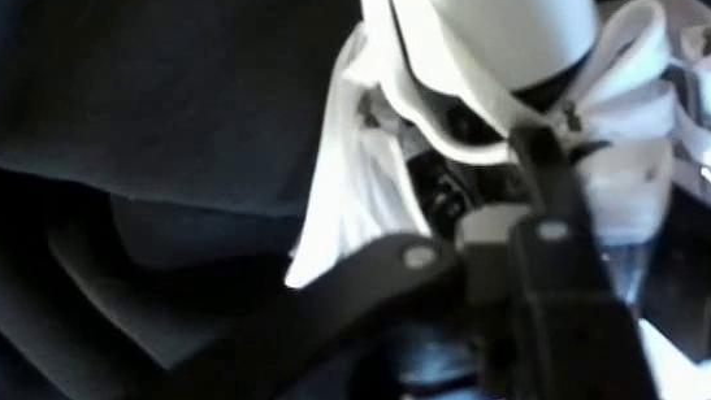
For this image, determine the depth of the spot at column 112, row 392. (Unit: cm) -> It's about 23.3 centimetres away.
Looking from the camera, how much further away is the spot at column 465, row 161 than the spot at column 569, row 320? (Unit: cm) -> Estimated 6.2 centimetres.
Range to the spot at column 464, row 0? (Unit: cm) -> Maybe 15.4 centimetres.
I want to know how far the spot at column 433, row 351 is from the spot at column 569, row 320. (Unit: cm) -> roughly 2.5 centimetres
